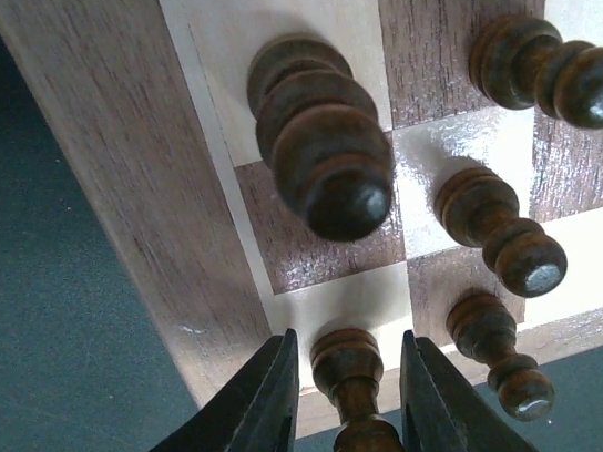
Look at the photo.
Query: You're trying to reach the dark pawn at <582, 83>. Move left or right?
Result: I'd say right.
